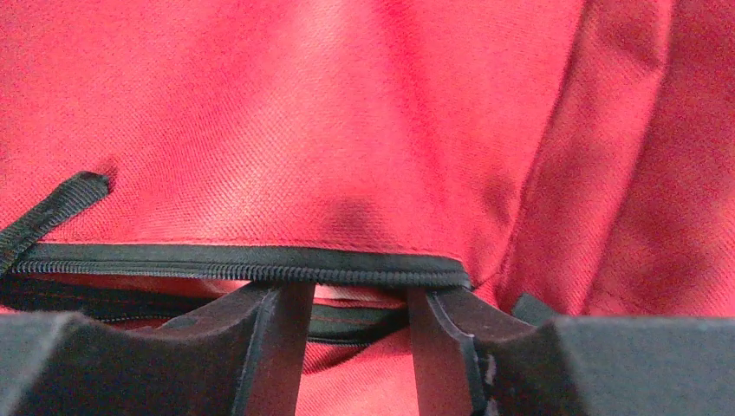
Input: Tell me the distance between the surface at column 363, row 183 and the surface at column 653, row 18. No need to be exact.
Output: 4 in
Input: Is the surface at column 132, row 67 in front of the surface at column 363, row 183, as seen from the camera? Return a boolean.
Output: False
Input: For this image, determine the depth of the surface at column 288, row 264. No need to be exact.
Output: 4 in
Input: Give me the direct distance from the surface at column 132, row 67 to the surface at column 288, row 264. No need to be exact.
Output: 4 in
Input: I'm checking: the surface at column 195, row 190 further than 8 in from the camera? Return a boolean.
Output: False
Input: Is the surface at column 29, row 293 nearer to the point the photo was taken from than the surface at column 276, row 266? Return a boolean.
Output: False
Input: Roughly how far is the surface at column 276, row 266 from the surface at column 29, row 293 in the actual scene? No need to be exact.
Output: 4 in
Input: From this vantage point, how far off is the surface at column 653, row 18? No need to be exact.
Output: 5 in
